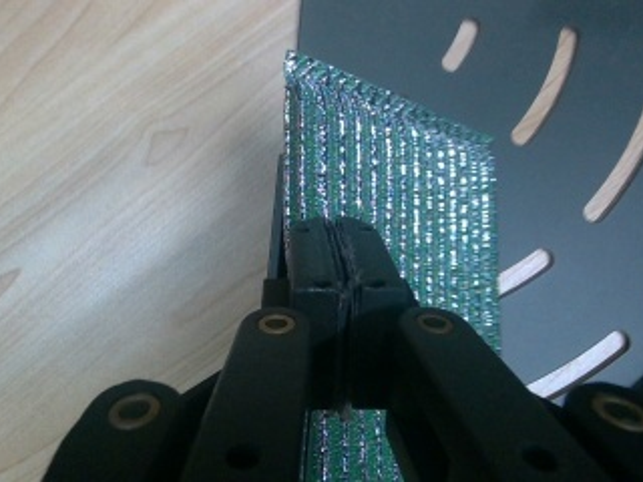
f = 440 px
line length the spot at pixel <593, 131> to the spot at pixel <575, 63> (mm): 29
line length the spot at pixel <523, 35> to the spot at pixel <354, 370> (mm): 166
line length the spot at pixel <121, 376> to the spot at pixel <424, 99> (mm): 157
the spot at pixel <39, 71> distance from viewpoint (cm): 16.9
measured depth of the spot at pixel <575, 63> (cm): 18.3
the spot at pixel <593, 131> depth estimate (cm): 18.0
